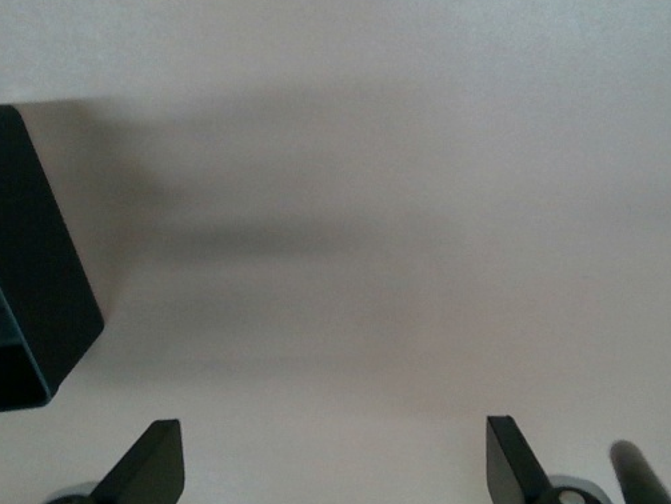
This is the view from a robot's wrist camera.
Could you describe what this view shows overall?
A plain, pale surface fills most of the view, with soft shadows falling across it. A dark, angular object that looks hollow comes in from the left edge. Dark gripper fingers poke in along the bottom, with a blurry rod-like shape in the lower right corner.
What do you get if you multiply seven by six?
Seven times six is forty-two.
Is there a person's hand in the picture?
No, there is no hand in view.
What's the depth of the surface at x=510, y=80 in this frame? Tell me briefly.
15.2 in.
